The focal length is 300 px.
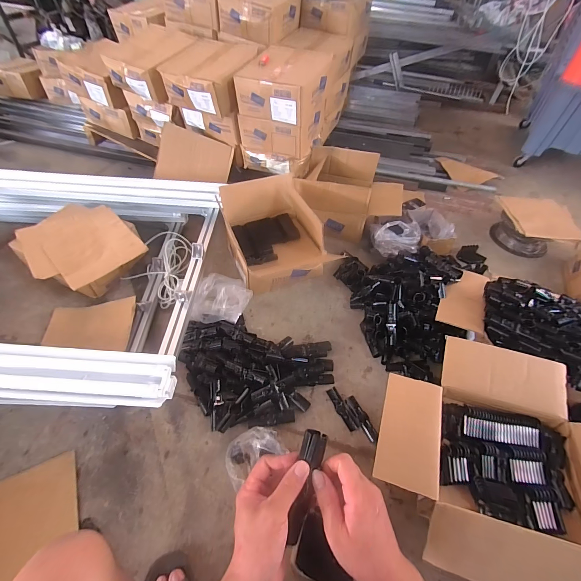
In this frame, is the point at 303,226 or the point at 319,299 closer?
the point at 319,299

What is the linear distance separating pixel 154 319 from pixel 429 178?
1530 millimetres

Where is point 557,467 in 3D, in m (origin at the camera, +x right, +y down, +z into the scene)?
(0.616, 0.408, 0.704)

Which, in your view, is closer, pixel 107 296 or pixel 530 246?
pixel 107 296

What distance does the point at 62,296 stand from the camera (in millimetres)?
1092

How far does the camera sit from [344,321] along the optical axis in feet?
3.530

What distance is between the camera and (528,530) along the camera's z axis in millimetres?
603

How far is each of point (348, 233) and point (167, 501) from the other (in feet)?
3.585

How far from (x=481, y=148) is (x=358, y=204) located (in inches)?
61.89

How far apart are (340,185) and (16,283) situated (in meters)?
1.252

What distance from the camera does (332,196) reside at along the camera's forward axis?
3.987 ft

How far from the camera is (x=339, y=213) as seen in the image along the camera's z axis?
4.133 ft

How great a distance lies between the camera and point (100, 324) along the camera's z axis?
97.6 centimetres

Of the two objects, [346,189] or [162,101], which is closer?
[346,189]

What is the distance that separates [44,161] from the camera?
174.5 centimetres

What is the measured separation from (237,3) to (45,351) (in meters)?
1.619

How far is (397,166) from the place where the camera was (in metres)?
1.726

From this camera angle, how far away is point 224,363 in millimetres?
909

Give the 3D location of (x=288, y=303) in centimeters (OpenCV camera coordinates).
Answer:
(-0.8, 5.0, 111.8)

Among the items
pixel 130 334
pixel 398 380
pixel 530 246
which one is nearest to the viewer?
pixel 398 380

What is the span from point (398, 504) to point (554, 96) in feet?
7.386

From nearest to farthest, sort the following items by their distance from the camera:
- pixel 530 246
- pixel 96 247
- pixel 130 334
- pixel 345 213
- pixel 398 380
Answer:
pixel 398 380
pixel 130 334
pixel 96 247
pixel 345 213
pixel 530 246

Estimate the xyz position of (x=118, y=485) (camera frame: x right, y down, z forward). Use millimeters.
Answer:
(-429, 486, 758)
